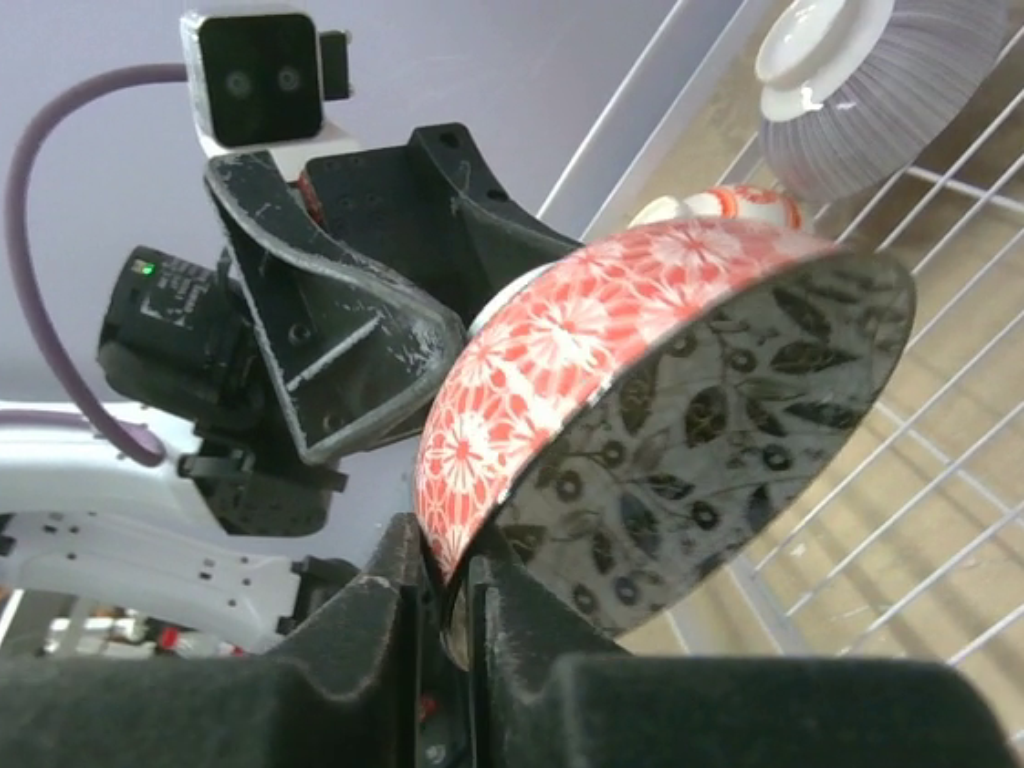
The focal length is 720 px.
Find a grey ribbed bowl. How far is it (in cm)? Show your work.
Location: (871, 83)
Edge pixels: (760, 102), (966, 102)
Size in pixels = 966 − 760 = 206 px
Real size ≈ 8.8 cm
Depth = focal length × real size ÷ size in pixels = 720 × 8.8 ÷ 206 = 30.8 cm
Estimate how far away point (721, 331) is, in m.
0.16
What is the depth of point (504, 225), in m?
0.22
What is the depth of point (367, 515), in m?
0.88
